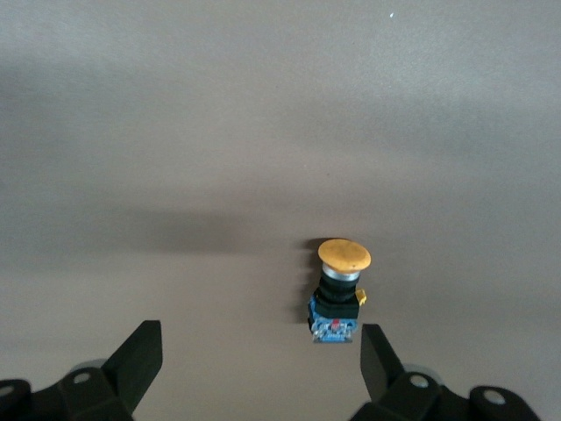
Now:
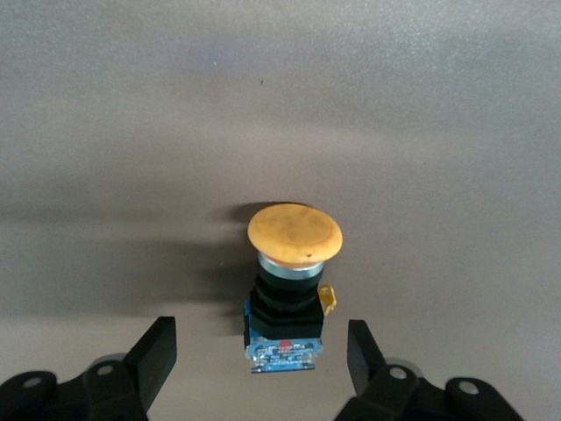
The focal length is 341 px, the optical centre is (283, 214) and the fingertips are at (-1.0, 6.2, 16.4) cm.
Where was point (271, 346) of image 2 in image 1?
[327, 323]
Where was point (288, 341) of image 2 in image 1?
[338, 320]
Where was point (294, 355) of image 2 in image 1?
[340, 331]
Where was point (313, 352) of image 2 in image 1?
[352, 329]
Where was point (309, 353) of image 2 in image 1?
[349, 330]
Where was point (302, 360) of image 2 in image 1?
[345, 334]
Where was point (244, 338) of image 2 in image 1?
[309, 320]
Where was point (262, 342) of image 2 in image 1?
[322, 320]
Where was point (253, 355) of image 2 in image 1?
[316, 329]
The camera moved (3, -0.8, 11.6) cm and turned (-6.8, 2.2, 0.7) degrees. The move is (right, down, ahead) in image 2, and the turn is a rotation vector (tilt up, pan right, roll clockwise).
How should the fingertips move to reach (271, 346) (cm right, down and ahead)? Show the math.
In image 1: (327, 323)
Lens distortion: small
Without the rotation = (327, 323) rotated by (6.8, -2.2, -0.7) degrees = (314, 279)
Shift in y = 279 − 346 = -67 px
Pixels from centre = 279 − 214 = 65 px
Depth = (focal length × move down − pixels from centre × move ahead) / shift = (341 × (-0.8) − 65 × 11.6) / (-67) = (-272.8 − 754) / (-67) = -1026.8 / (-67) = 15.3 cm
Right of the camera = (x − centre x) × depth / focal length = (271 − 283) × 15.3 / 341 = -0.5 cm
Down from the camera = (y − centre y) × depth / focal length = (346 − 214) × 15.3 / 341 = 5.9 cm
From the fingertips = (right, down, depth) − fingertips = (-0.5, 5.9, 15.3) − (-1.0, 6.2, 16.4) = (0.5, -0.3, -1.1) cm
Between the fingers? yes
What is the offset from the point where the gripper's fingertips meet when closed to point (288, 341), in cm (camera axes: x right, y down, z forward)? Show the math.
In image 1: (338, 320)
Lens distortion: small
Without the rotation = (338, 320) rotated by (6.8, -2.2, -0.7) degrees = (324, 276)
Shift in y = 276 − 341 = -65 px
Pixels from centre = 276 − 214 = 62 px
Depth = (focal length × move down − pixels from centre × move ahead) / shift = (341 × (-0.8) − 62 × 11.6) / (-65) = (-272.8 − 719.2) / (-65) = -992 / (-65) = 15.3 cm
Right of the camera = (x − centre x) × depth / focal length = (288 − 283) × 15.3 / 341 = 0.2 cm
Down from the camera = (y − centre y) × depth / focal length = (341 − 214) × 15.3 / 341 = 5.7 cm
From the fingertips = (right, down, depth) − fingertips = (0.2, 5.7, 15.3) − (-1.0, 6.2, 16.4) = (1.2, -0.5, -1.1) cm
Between the fingers? yes
